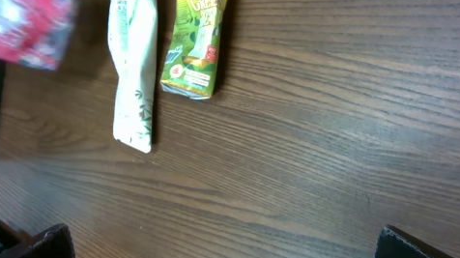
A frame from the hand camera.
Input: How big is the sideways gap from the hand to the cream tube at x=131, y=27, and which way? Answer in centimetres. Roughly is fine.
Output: Approximately 10 centimetres left.
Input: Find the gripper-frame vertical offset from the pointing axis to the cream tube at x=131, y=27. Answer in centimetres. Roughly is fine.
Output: Move 3 centimetres up.
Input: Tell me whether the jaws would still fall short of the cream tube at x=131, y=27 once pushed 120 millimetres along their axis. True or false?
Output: True.
